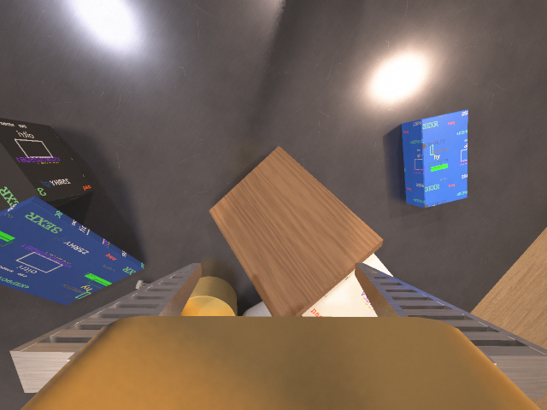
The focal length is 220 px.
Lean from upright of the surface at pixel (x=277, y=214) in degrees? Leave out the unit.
45
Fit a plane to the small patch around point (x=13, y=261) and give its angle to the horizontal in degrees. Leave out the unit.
31
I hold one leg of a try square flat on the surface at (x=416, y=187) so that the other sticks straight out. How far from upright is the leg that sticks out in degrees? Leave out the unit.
90
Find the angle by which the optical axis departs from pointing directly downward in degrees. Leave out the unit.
14
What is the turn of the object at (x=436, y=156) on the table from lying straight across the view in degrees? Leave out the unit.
78
